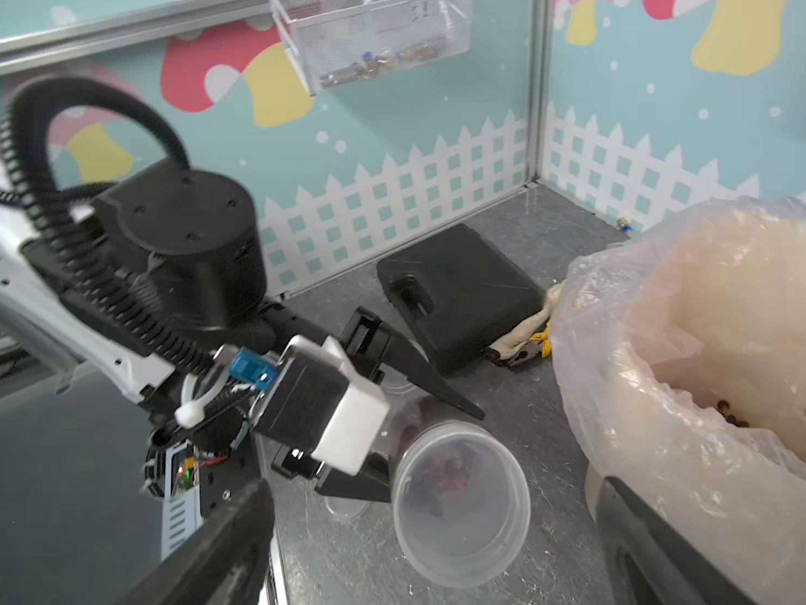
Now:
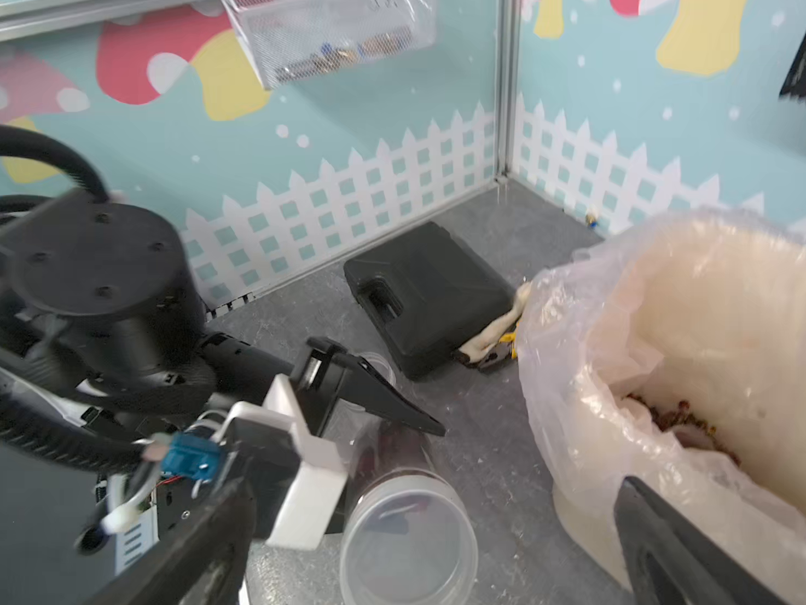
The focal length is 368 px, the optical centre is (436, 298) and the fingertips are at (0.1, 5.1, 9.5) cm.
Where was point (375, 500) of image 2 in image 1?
[424, 444]
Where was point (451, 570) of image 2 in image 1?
[498, 529]
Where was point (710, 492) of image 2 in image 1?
[755, 462]
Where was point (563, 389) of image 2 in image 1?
[600, 366]
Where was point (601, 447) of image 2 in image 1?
[639, 423]
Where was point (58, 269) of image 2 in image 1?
[155, 218]
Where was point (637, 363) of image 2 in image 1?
[676, 347]
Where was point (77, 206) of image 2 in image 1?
[167, 171]
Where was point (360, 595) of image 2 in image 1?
[413, 543]
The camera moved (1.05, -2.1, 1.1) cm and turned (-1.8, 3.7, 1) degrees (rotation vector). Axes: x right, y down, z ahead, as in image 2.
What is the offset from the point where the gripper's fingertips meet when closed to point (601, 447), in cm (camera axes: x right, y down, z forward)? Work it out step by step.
Match in image 1: (639, 423)
Lens distortion: small
With the camera's turn undone = (639, 423) rotated by (1.8, -3.7, -1) degrees = (609, 403)
Disparity in y = 403 − 447 = -44 px
Pixels from centre = 403 − 298 = 105 px
Depth = (focal length × move down − pixels from centre × move ahead) / disparity = (368 × (-2.1) − 105 × 1.1) / (-44) = (-772.8 − 115.5) / (-44) = -888.3 / (-44) = 20.2 cm
Right of the camera ≈ 9.1 cm
Down from the camera ≈ 7.6 cm
Offset = (right, down, depth) − fingertips = (9.1, 7.6, 20.2) − (0.1, 5.1, 9.5) = (9.0, 2.5, 10.7) cm
Would closing now pinch that exact spot? no
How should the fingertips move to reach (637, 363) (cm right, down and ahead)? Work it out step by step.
Match in image 1: (676, 347)
Lens distortion: small
With the camera's turn undone = (676, 347) rotated by (1.8, -3.7, -1) degrees = (643, 330)
Disparity in y = 330 − 363 = -33 px
Pixels from centre = 330 − 298 = 32 px
Depth = (focal length × move down − pixels from centre × move ahead) / disparity = (368 × (-2.1) − 32 × 1.1) / (-33) = (-772.8 − 35.2) / (-33) = -808 / (-33) = 24.5 cm
Right of the camera ≈ 13.4 cm
Down from the camera ≈ 4.0 cm
Offset = (right, down, depth) − fingertips = (13.4, 4.0, 24.5) − (0.1, 5.1, 9.5) = (13.3, -1.1, 15.0) cm
Would closing now pinch that exact spot? no
